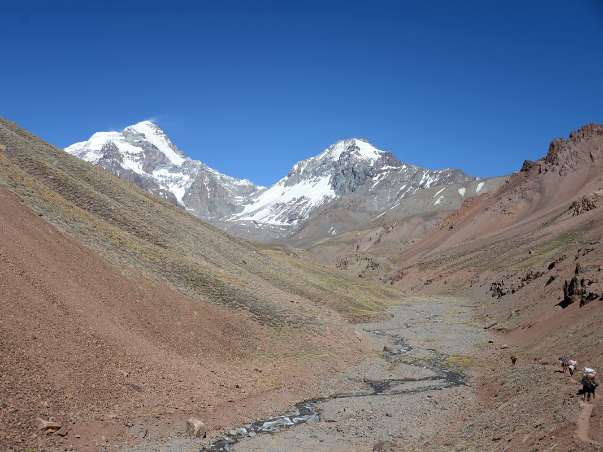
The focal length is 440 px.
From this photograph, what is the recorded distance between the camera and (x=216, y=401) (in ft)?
68.0

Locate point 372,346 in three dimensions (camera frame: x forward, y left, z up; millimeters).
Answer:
(36135, -5789, -9900)

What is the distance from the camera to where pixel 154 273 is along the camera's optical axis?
3031 centimetres

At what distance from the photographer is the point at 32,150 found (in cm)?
3798

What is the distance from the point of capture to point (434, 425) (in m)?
19.4

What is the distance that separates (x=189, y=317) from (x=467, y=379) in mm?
17690

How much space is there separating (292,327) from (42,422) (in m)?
19.2

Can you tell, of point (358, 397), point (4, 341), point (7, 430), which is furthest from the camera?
point (358, 397)

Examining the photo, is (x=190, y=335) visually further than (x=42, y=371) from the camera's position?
Yes

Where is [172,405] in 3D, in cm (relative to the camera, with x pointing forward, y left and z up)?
(1928, 563, -784)

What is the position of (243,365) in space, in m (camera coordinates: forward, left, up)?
(25.95, 3.39, -8.23)

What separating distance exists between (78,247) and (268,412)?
1524cm

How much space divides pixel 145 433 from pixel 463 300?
2843 inches

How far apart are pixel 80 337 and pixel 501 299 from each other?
175 ft

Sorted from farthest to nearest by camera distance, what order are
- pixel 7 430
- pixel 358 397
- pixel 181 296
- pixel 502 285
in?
pixel 502 285, pixel 181 296, pixel 358 397, pixel 7 430

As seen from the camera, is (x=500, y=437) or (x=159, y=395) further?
(x=159, y=395)

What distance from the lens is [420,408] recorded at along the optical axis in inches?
852

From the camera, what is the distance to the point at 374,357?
33385 mm

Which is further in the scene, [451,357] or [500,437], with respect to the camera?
[451,357]

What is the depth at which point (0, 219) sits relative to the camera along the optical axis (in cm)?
2368

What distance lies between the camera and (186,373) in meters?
22.2

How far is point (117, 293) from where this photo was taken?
25.3m

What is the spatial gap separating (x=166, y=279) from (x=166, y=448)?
1532 centimetres
